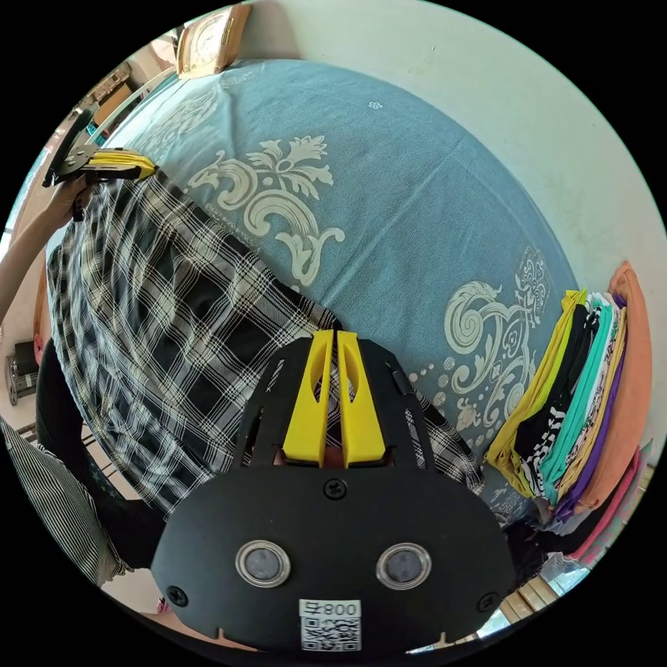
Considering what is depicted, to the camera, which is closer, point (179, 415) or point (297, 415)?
point (297, 415)

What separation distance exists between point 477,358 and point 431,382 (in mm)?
75

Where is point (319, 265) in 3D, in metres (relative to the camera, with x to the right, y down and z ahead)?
(-0.012, -0.076, 0.193)

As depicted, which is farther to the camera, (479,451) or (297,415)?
(479,451)

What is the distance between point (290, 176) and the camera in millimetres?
184

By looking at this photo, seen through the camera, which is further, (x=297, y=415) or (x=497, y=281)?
(x=497, y=281)

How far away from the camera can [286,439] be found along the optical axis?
0.063 metres

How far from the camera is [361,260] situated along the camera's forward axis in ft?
0.637

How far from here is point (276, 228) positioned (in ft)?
0.616

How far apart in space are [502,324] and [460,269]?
0.101 m

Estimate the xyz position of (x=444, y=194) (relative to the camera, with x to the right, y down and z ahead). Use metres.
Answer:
(0.148, -0.191, 0.190)

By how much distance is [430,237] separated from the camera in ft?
0.638

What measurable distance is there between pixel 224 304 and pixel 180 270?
0.241ft

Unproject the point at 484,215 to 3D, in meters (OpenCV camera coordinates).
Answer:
(0.219, -0.178, 0.194)

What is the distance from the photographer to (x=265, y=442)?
0.201 ft

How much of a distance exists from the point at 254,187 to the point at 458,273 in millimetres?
268

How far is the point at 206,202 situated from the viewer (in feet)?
0.577

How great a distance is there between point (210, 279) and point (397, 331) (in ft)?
0.678

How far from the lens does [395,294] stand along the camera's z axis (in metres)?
0.198

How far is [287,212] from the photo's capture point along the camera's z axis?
0.615ft

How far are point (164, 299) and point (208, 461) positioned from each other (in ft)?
0.687
